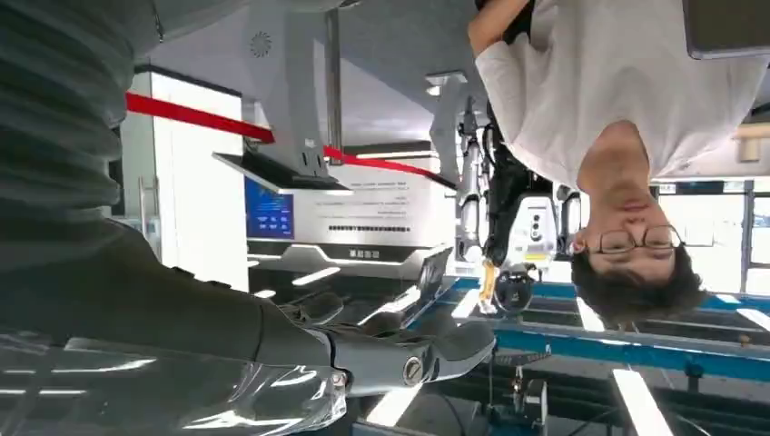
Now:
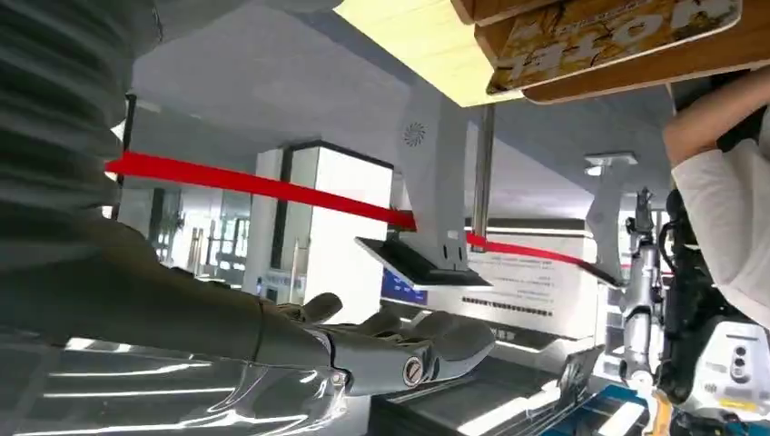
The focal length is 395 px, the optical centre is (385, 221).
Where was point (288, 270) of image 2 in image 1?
[136, 214]
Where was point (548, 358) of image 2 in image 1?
[409, 268]
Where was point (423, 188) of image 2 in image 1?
[276, 100]
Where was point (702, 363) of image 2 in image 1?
[513, 232]
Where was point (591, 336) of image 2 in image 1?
[443, 243]
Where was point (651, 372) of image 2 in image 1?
[481, 246]
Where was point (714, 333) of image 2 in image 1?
[520, 207]
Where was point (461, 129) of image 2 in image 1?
[308, 40]
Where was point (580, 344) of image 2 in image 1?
[434, 250]
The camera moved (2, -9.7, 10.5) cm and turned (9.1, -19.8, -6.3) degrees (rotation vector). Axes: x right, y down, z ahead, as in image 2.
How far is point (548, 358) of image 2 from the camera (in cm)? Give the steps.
Same point in image 1: (409, 268)
Lens distortion: small
Without the rotation = (409, 268) rotated by (-9.1, 19.8, 6.3) degrees = (548, 352)
Parallax in y = 352 - 358 = -6 px, too small to triangulate
Depth by eye ≈ 654.8 cm
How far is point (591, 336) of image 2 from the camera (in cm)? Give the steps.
Same point in image 1: (443, 243)
Lens distortion: small
Without the rotation = (443, 243) rotated by (-9.1, 19.8, 6.3) degrees = (593, 330)
Parallax in y = 330 - 336 = -6 px, too small to triangulate
Depth by eye ≈ 620.2 cm
